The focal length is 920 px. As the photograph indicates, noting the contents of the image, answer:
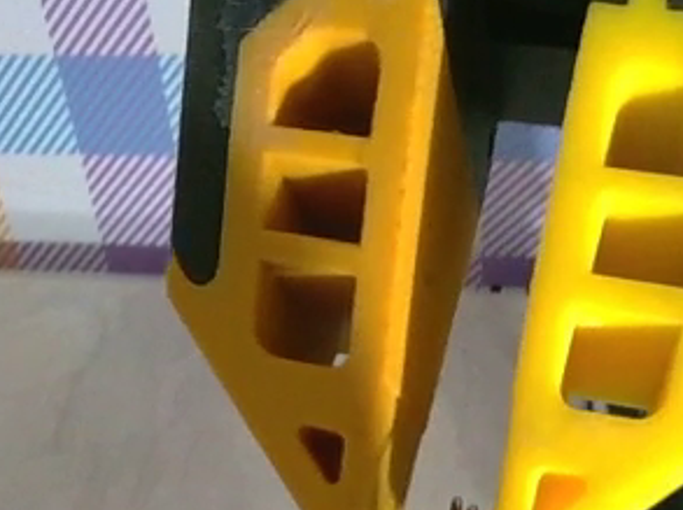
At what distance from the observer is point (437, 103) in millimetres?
96

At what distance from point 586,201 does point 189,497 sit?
0.507 m

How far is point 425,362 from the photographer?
107 millimetres

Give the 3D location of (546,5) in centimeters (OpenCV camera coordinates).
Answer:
(2.8, -3.4, 12.7)

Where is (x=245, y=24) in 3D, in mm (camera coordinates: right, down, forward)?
(-9, -23, 98)

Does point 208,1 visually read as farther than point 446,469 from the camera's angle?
No

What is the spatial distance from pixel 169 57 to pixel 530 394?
730 mm

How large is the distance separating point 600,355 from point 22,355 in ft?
2.196

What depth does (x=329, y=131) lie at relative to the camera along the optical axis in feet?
0.342

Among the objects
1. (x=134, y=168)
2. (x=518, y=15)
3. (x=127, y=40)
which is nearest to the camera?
(x=518, y=15)

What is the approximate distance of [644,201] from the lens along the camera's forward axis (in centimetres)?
8.6

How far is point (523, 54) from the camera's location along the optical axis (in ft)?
0.449

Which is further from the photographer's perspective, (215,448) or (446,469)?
(215,448)

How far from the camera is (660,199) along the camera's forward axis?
0.279 feet

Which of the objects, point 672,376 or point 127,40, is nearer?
point 672,376

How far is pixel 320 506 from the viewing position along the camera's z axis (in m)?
0.095

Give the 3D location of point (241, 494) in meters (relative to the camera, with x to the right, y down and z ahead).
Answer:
(-0.060, 0.146, 0.552)

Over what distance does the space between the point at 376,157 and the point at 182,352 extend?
61.4 cm

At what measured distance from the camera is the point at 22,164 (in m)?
0.860

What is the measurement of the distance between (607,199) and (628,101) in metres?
0.010

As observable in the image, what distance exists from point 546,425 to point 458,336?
595 millimetres

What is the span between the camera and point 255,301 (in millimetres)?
97

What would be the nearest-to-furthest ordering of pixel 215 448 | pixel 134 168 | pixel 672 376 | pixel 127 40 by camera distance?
1. pixel 672 376
2. pixel 215 448
3. pixel 127 40
4. pixel 134 168
